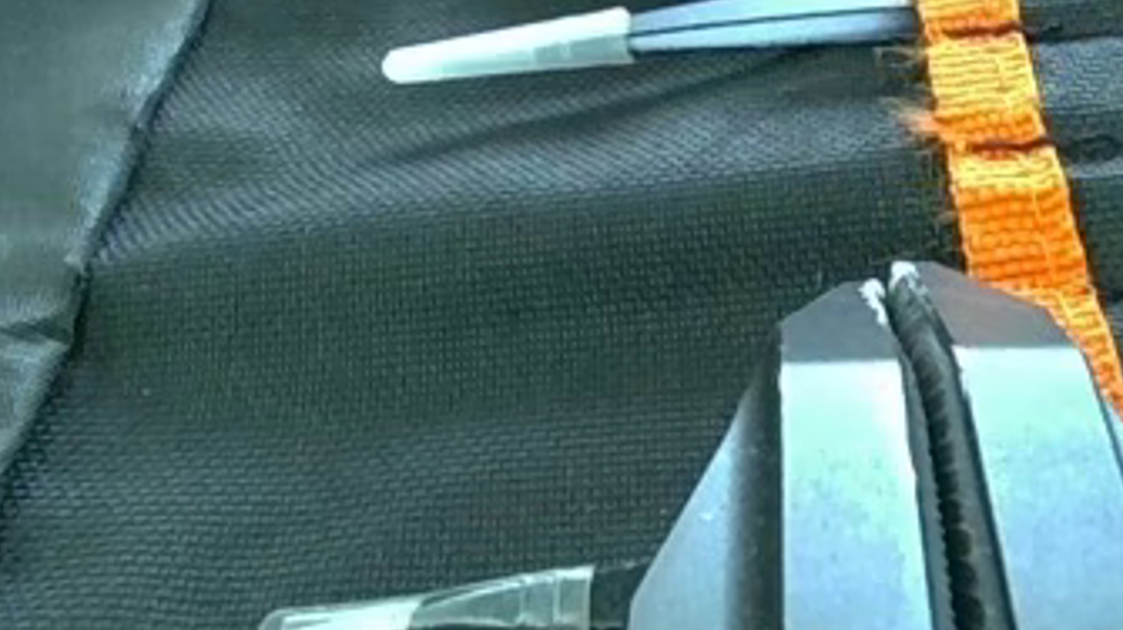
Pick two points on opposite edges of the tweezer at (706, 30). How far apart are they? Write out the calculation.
Real span ≈ 5.8 cm
Edges: (387, 75), (909, 3)
Span in the image = sqrt((909 - 387)^2 + (75 - 3)^2) = 527 px
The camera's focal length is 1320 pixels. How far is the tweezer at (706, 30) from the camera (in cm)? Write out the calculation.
Depth = focal length * real span / span in the image = 1320 * 5.8 / 527 = 14.5 cm
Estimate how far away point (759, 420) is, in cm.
8.1
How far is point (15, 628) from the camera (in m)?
0.105
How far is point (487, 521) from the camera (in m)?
0.109
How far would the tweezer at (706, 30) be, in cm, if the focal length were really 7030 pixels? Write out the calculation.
Depth = focal length * real span / span in the image = 7030 * 5.8 / 527 = 77.4 cm
